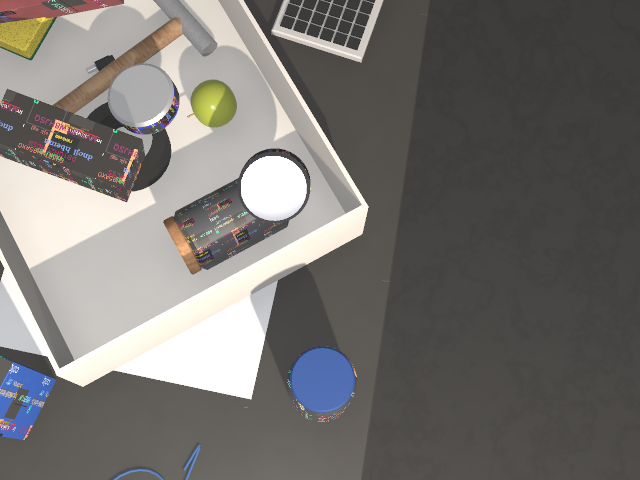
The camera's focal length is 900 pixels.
The camera sees the can seen at 274,185 at a depth of 41.1 inches.
Of the hammer seen at 143,53 and point 435,407, the shallower in depth is the hammer seen at 143,53.
From the lens, the box seen at 69,146 is about 40.6 inches away.
The depth offset of point 625,261 relative to point 116,178 is 41.1 inches.
The depth offset of point 523,42 relative to point 77,262 is 42.2 inches.
From the viewpoint of this photo, point 149,143 is 46.9 inches away.
The distance of the box seen at 69,146 from the hammer seen at 143,53 is about 9.0 inches.
In this image, the depth of point 41,283 is roughly 44.9 inches.
